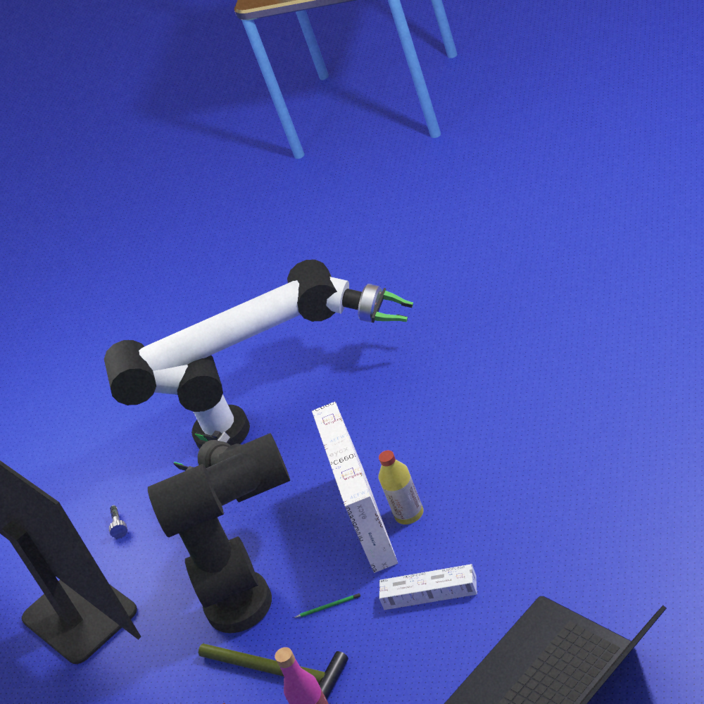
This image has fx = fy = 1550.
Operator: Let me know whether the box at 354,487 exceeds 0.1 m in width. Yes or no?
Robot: No.
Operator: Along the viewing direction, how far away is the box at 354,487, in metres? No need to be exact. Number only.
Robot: 2.9
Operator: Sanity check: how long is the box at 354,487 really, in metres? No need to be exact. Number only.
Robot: 0.3
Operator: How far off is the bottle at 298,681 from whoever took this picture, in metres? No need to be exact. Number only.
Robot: 2.6
